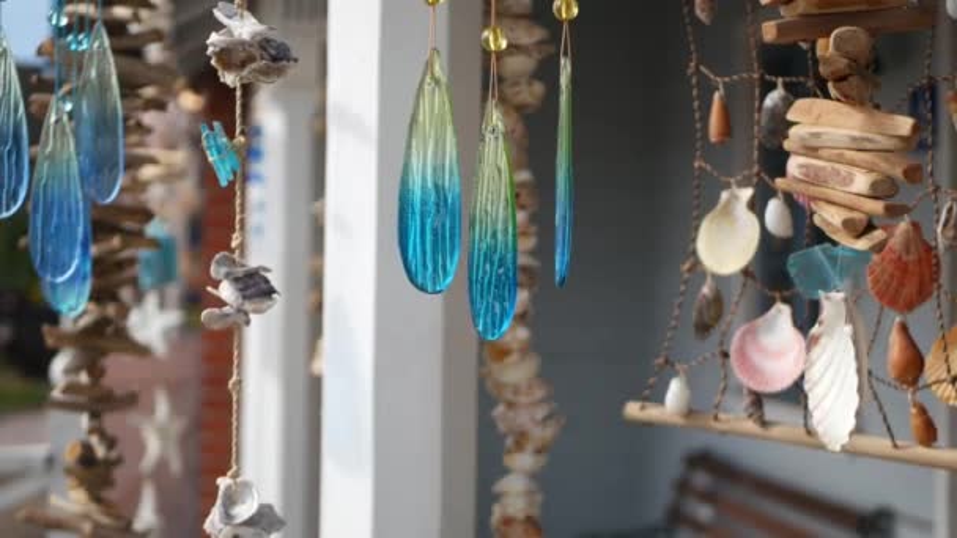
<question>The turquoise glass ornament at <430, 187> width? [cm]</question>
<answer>Just about 2.6 centimeters.</answer>
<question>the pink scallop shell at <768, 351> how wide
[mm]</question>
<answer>Best guess: 39 millimeters.</answer>
